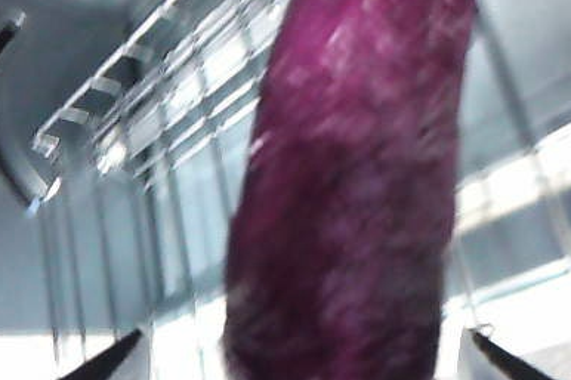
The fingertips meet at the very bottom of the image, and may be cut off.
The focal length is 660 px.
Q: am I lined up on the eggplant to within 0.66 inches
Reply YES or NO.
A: NO
